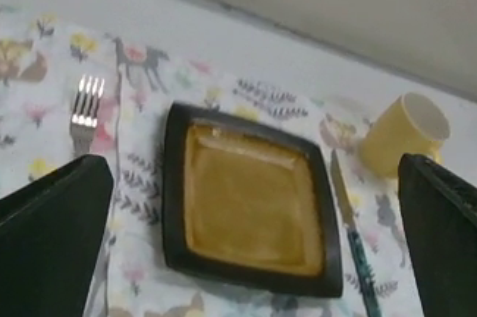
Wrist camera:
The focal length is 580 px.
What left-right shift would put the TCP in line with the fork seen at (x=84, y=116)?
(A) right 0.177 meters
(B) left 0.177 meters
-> B
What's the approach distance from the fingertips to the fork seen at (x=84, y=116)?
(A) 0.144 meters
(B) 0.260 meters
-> B
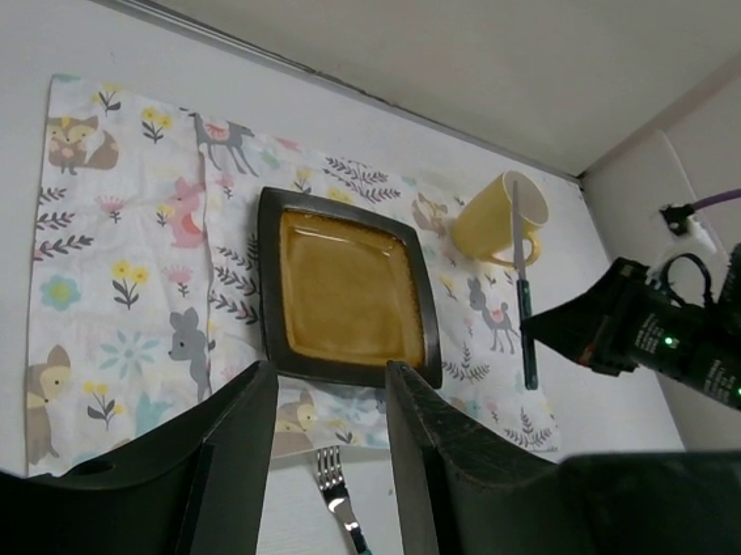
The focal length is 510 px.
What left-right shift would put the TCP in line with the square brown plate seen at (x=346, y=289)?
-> right 0.005 meters
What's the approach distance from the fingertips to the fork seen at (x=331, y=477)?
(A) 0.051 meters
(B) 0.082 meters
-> B
